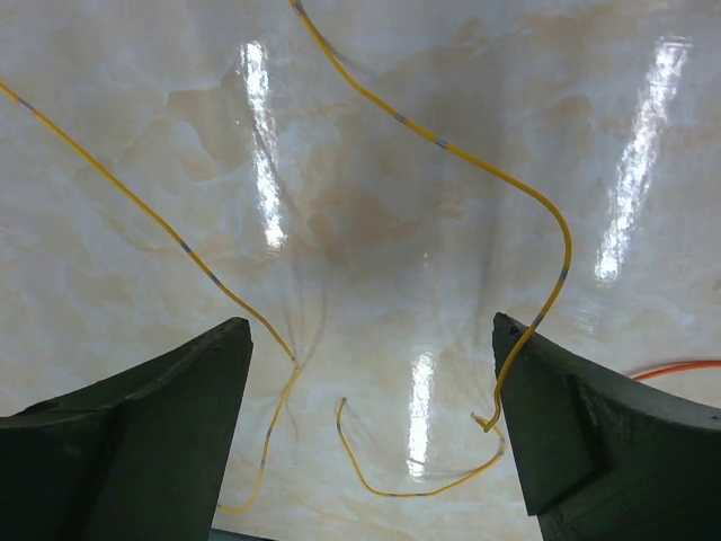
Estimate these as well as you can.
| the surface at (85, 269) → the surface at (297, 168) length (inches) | 4.3 |
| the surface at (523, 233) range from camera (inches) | 5.7 |
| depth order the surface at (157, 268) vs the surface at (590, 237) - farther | surface at (157, 268) |
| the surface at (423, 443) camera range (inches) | 7.9 |
